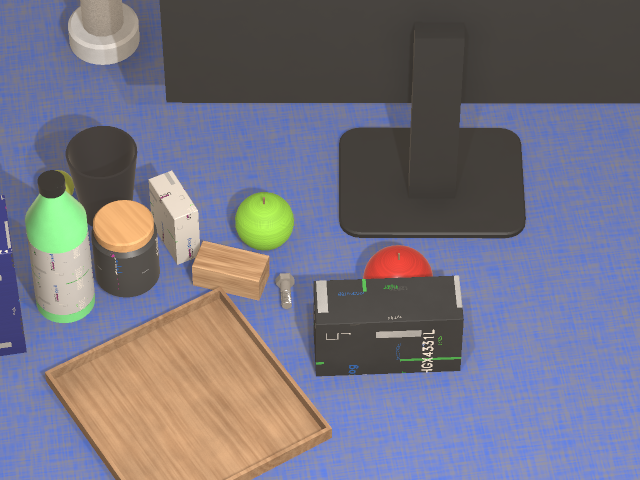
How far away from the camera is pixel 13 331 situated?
9.511 feet

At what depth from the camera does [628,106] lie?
3.176 metres

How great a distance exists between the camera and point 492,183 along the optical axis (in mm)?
3082

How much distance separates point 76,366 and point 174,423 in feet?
0.448

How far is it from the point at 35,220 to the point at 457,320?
477mm

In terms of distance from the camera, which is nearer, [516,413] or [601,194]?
[516,413]

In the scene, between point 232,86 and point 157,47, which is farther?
point 157,47

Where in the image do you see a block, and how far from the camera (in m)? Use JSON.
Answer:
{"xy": [231, 270], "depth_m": 2.963}

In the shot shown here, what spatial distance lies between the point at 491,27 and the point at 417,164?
0.709ft

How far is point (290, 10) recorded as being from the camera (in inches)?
112.79

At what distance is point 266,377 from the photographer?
290.6 centimetres

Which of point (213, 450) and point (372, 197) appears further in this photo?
point (372, 197)

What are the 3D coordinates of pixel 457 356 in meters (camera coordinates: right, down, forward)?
(0.154, 0.130, 2.893)

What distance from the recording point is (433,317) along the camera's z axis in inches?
111.95

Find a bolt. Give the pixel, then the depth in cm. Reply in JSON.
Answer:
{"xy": [285, 288], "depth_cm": 297.3}

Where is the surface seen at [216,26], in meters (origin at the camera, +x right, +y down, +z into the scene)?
(-0.115, -0.238, 2.884)

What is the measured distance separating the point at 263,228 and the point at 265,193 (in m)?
0.048

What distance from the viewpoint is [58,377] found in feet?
9.534

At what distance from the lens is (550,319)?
2963 mm
